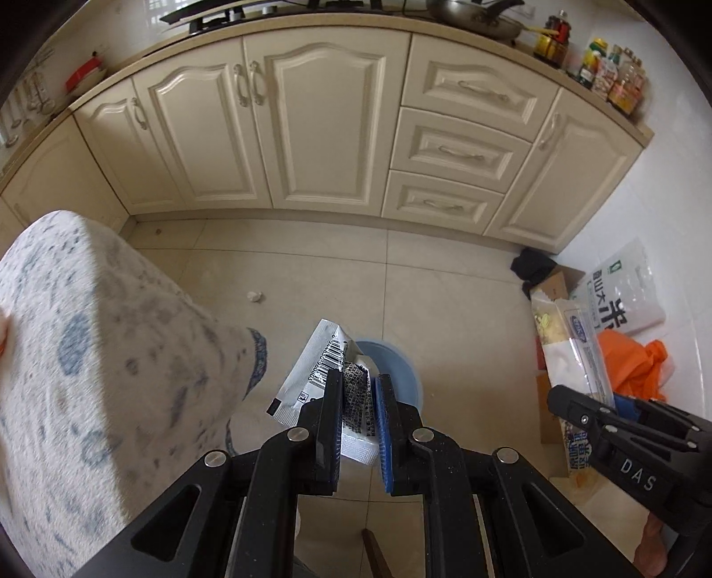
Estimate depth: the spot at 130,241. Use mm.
~967mm
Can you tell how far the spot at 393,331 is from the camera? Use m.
~0.867m
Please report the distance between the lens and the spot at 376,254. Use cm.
~98.7cm
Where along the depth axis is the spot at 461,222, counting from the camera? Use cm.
~93.3cm
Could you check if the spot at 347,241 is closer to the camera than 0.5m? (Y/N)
N
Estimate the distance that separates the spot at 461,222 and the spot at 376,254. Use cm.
~34.2cm
